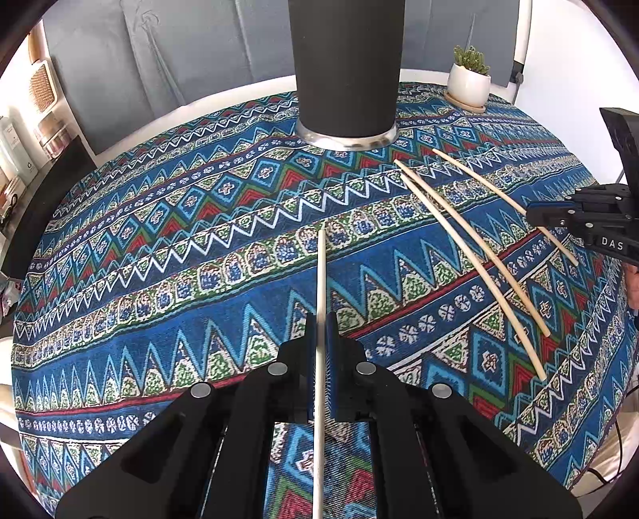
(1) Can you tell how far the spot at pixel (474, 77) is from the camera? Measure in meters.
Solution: Roughly 0.256 m
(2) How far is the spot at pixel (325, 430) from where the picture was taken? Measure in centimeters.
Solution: Roughly 10.1 cm
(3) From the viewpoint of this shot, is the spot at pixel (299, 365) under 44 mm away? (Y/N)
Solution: N
